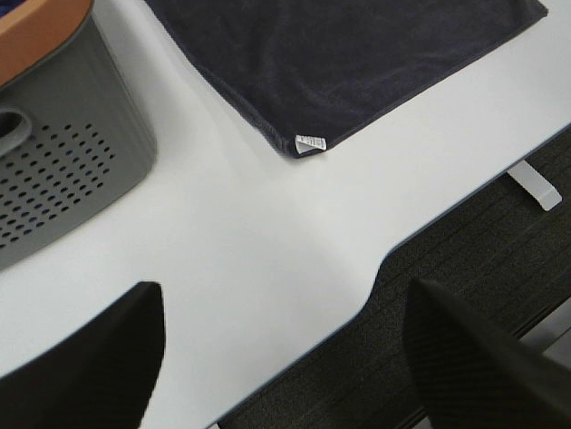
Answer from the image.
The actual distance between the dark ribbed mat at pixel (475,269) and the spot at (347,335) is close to 351 mm.
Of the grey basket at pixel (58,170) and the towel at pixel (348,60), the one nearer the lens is the grey basket.
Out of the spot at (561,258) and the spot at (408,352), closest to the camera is the spot at (408,352).
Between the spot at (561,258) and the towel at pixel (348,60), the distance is 930 mm.
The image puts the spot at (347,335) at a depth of 1053 mm.
